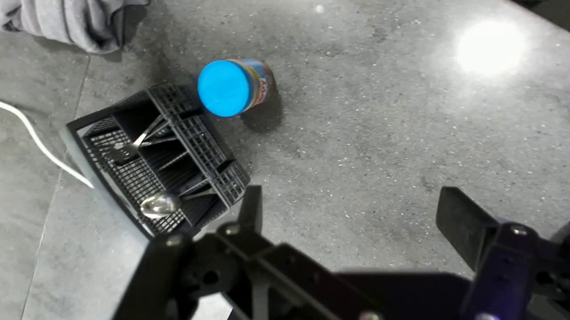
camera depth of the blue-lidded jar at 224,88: 42.1 cm
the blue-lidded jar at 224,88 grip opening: 7.0 cm
